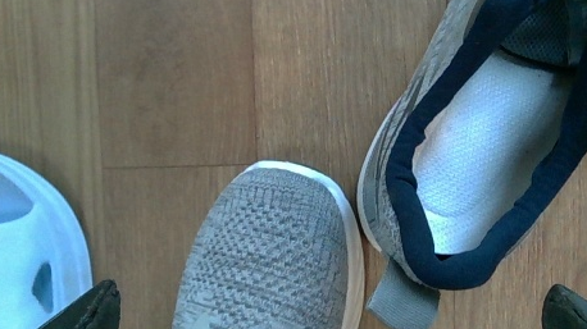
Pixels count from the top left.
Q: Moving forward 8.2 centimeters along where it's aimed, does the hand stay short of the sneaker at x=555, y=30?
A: Yes.
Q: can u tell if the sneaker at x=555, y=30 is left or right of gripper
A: Right, I think.
